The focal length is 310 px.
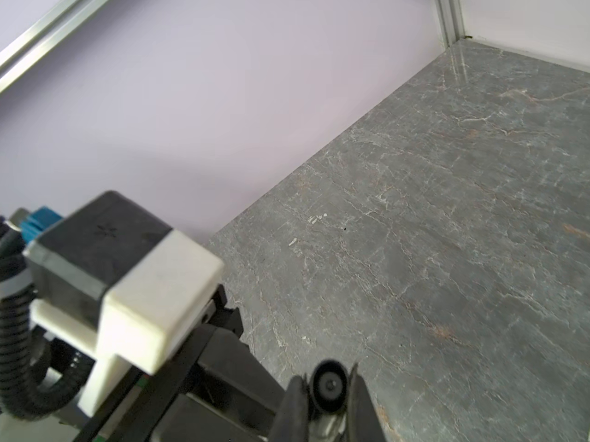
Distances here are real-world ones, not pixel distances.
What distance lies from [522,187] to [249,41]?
46.6 centimetres

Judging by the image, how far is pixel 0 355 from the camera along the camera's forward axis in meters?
0.12

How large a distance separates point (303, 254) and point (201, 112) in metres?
0.30

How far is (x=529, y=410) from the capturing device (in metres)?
0.25

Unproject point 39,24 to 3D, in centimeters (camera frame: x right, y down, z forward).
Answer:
(-33.6, -24.5, 44.4)

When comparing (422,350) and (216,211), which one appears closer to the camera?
(422,350)

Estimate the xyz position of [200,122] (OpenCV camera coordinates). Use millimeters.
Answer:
(-168, -169, 582)

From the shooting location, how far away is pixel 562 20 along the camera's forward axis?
1.332 ft

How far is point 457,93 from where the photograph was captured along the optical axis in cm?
50.3

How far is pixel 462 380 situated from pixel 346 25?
0.56m

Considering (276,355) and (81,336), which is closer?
(81,336)

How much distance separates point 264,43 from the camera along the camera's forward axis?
1.773ft

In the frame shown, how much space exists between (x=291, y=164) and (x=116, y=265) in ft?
1.94

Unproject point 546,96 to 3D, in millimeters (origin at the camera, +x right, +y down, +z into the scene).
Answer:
(354, -163, 401)

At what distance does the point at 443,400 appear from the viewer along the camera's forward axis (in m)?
0.28

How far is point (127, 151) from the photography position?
58.1 centimetres

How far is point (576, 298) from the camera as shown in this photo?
26.6 centimetres

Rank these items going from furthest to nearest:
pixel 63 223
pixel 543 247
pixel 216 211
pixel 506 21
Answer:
pixel 216 211 > pixel 506 21 > pixel 543 247 > pixel 63 223

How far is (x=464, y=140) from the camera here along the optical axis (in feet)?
1.44

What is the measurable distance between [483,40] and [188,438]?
69.7 cm

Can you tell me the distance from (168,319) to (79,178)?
607mm

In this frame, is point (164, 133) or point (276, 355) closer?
point (276, 355)

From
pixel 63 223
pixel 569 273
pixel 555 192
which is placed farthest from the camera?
pixel 555 192
